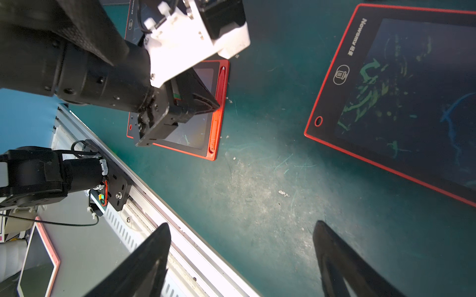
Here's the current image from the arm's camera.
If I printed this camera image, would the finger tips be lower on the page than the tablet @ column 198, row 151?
yes
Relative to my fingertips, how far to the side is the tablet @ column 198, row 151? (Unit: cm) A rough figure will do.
7 cm to the left
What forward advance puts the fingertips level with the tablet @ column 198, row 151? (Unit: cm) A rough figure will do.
17 cm
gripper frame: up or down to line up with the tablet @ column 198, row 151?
down
